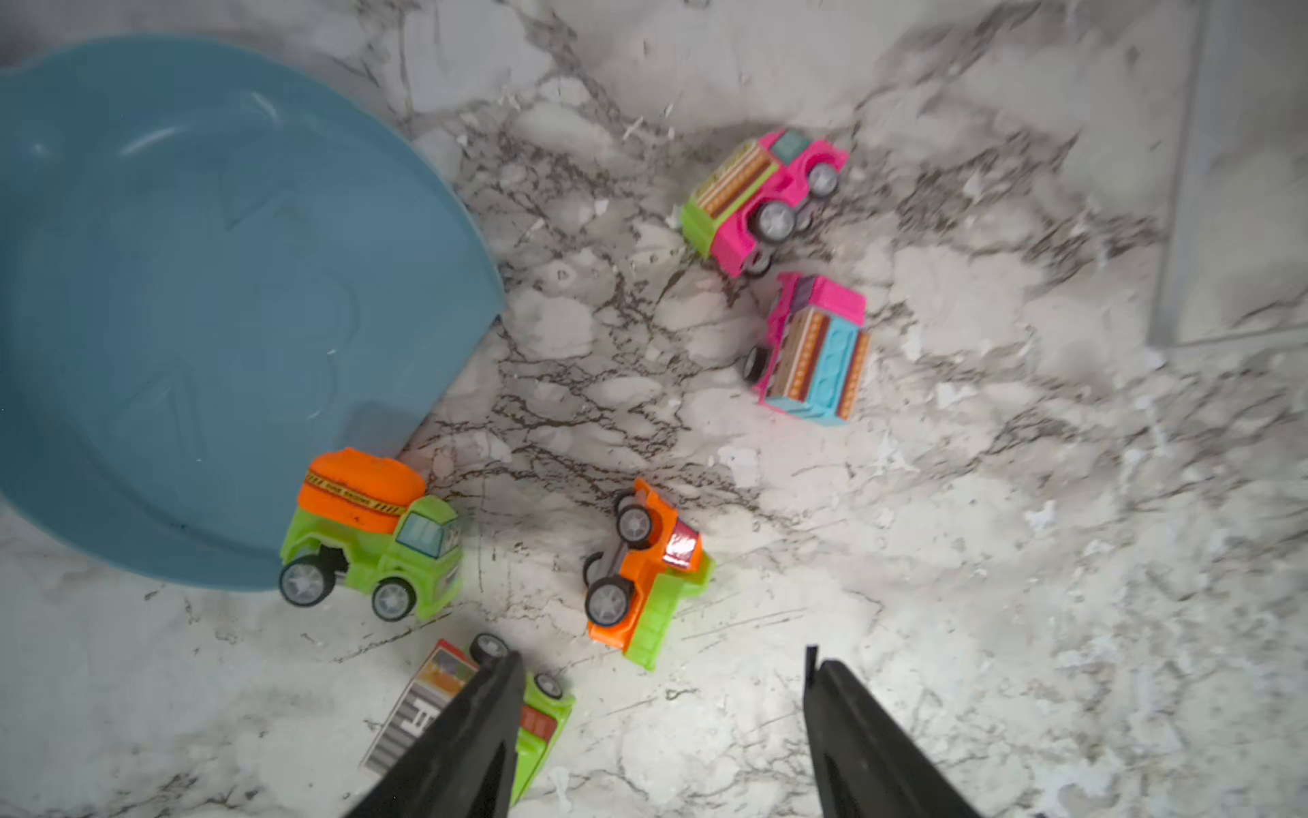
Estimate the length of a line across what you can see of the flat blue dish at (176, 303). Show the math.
Physical size ≈ 15.0 cm
Opposite edges: (190, 584), (270, 62)
Size in the image = √((270 - 190)² + (584 - 62)²) = 528 px
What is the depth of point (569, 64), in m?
0.168
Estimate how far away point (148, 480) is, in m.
0.144
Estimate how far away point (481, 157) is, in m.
0.163
